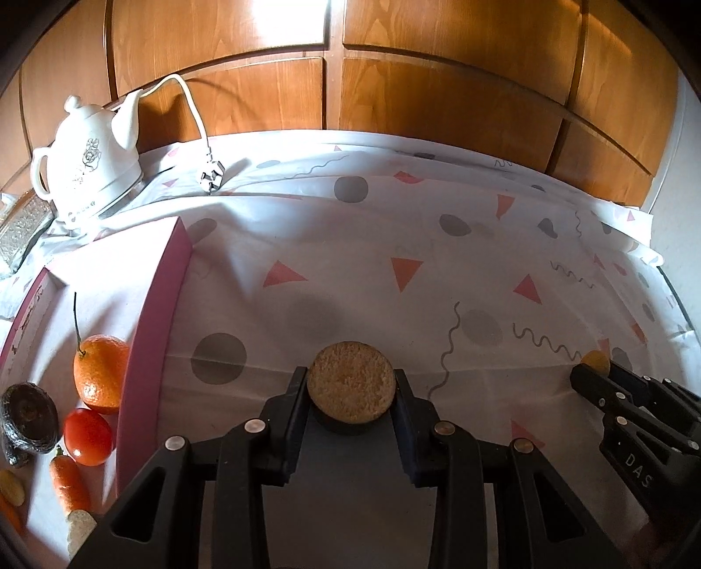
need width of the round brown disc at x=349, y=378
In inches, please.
Roughly 1.3 inches.
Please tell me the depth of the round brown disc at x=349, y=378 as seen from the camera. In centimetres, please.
Roughly 10.1 centimetres.
